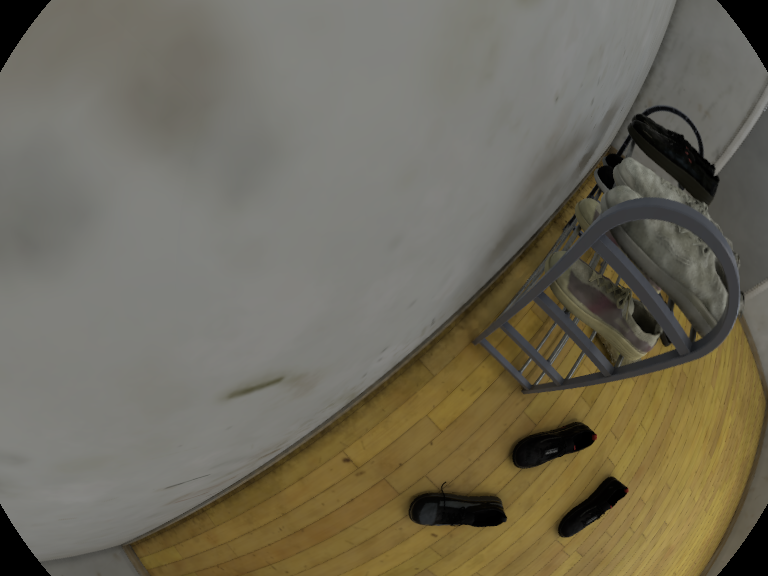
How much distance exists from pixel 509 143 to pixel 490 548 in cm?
95.9

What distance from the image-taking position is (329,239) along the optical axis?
0.378ft

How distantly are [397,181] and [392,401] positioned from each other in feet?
2.215

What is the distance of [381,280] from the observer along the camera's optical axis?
191 mm

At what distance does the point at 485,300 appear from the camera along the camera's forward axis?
0.789 meters

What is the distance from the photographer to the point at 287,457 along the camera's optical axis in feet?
2.051

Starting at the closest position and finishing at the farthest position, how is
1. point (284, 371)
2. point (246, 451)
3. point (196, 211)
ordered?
point (196, 211) → point (284, 371) → point (246, 451)

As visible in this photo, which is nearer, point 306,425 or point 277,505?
point 306,425

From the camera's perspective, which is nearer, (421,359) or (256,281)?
(256,281)

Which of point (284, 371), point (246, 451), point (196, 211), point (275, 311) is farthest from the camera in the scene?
point (246, 451)

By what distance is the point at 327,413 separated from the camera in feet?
1.762

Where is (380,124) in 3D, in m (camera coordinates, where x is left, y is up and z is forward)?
(0.001, 0.059, 0.083)

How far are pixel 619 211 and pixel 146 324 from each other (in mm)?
350

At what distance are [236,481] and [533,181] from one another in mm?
965

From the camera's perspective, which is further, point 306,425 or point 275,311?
point 306,425

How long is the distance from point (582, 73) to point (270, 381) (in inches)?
15.85

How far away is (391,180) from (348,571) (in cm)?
96.6

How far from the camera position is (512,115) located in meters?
0.134

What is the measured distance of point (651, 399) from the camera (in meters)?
0.578

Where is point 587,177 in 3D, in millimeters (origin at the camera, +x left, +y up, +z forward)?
(-1036, 563, 990)

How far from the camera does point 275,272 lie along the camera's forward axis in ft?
0.346

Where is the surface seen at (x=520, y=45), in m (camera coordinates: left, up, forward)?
(-0.071, 0.126, 0.083)

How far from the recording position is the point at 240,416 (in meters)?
0.196
